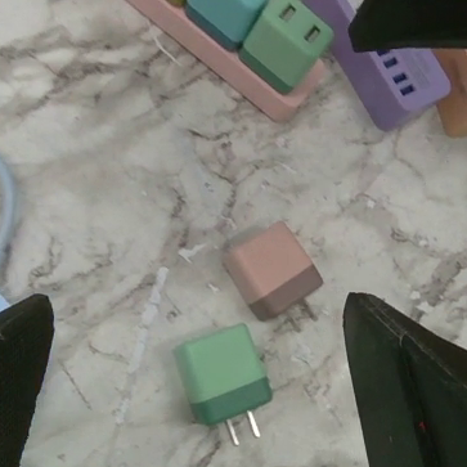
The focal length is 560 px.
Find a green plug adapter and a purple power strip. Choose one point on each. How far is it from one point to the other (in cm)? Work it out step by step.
Green plug adapter: pixel (225, 382), depth ≈ 29.5 cm
Purple power strip: pixel (395, 77), depth ≈ 37.7 cm
Gap in the image plane ≈ 21.8 cm
Depth gap = 37.7 - 29.5 = 8.2 cm
Distance = sqrt(gap in the image plane^2 + depth gap^2) = sqrt(21.8^2 + 8.2^2) = 23.3 cm
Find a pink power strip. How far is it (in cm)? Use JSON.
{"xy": [278, 106], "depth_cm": 35.4}
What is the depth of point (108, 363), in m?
0.307
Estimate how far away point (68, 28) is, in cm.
34.8
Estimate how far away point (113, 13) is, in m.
0.359
